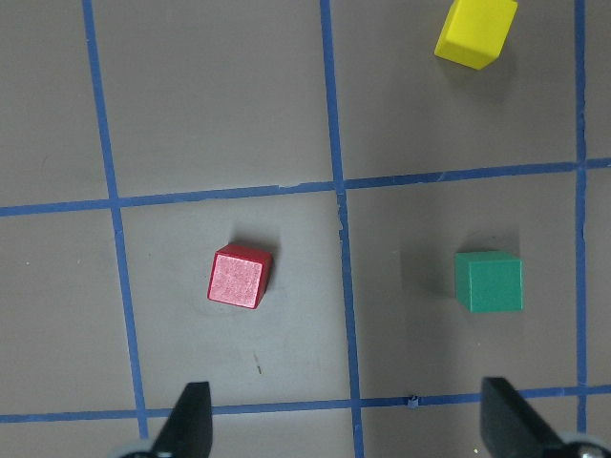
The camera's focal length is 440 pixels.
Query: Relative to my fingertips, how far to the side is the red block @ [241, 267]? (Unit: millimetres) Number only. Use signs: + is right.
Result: -78
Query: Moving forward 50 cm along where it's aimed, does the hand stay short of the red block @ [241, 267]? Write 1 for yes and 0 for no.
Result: 0
